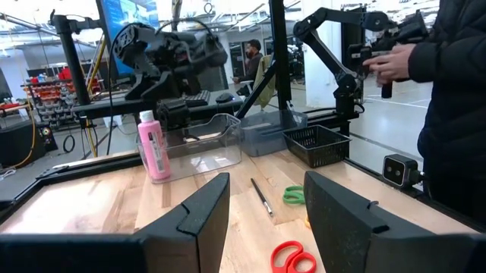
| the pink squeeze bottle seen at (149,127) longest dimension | 0.17m |
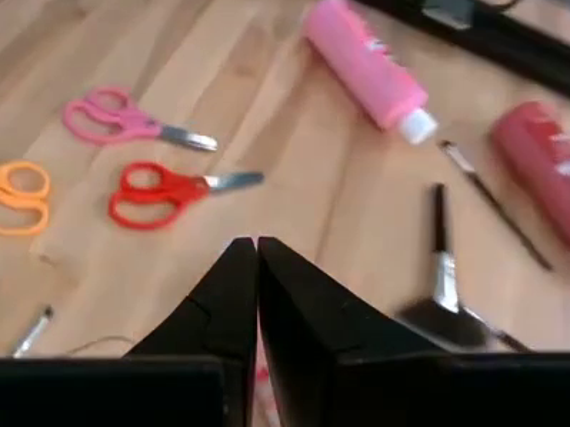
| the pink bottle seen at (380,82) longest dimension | 0.17m |
